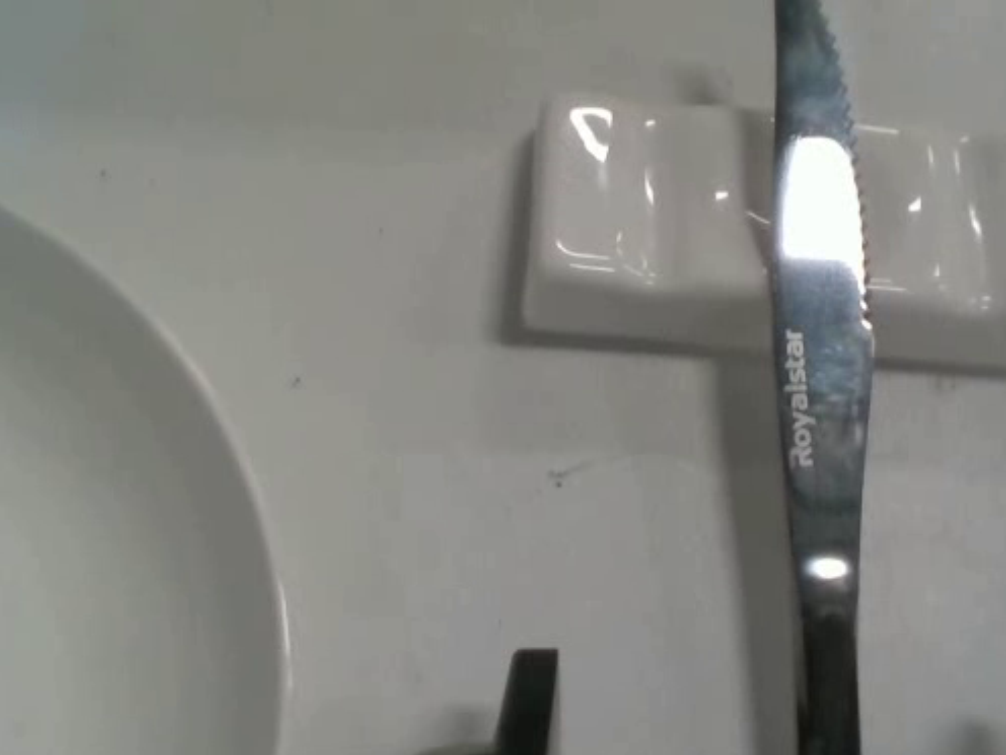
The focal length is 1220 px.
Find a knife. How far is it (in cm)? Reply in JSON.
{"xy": [822, 315], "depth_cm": 21.7}
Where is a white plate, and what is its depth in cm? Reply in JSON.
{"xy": [118, 640], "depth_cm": 20.3}
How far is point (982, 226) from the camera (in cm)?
22.6
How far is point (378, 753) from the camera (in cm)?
21.1
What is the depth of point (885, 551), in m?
0.229
